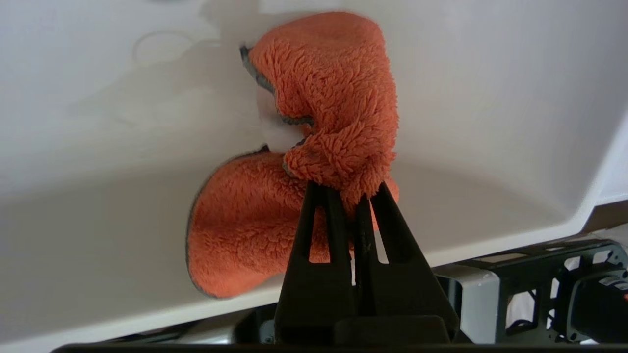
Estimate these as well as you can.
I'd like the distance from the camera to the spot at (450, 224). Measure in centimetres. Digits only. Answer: 23.9
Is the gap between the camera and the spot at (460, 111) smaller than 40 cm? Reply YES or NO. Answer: YES.
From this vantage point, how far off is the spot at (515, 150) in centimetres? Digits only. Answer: 27.9
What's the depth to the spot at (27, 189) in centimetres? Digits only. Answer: 24.1
